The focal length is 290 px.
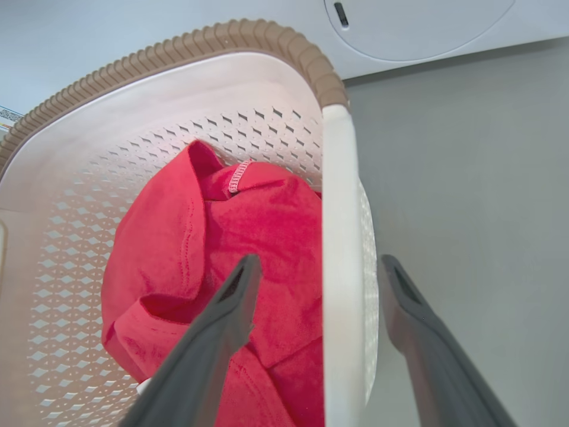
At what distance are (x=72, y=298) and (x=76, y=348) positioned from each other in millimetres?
41

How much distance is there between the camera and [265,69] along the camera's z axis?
14.3 cm

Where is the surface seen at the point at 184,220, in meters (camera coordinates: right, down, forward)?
(-0.068, 0.005, 0.204)

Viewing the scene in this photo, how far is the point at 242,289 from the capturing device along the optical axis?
90 millimetres

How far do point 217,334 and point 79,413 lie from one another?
238mm

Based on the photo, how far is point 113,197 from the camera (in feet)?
0.87

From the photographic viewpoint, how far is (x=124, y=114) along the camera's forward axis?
190mm

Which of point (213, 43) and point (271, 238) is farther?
point (271, 238)

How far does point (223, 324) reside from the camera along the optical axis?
0.08 metres

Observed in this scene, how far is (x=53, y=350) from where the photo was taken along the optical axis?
23.9cm

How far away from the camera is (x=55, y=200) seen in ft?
0.80

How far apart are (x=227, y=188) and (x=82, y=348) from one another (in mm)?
190

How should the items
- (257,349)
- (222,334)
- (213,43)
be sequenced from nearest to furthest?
(222,334), (213,43), (257,349)

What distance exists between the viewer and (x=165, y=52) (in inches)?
5.78

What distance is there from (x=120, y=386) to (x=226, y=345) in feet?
0.80

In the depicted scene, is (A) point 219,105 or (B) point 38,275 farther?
(B) point 38,275

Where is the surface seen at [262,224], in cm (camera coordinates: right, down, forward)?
(-1.4, 0.8, 20.0)

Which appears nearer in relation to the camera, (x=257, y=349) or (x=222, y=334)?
(x=222, y=334)

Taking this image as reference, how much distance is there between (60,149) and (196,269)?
0.431ft

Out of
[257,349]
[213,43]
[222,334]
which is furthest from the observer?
[257,349]

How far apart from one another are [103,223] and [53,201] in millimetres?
42

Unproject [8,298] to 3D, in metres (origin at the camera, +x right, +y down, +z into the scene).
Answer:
(-0.204, 0.063, 0.223)

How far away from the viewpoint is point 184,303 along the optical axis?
19.2 cm
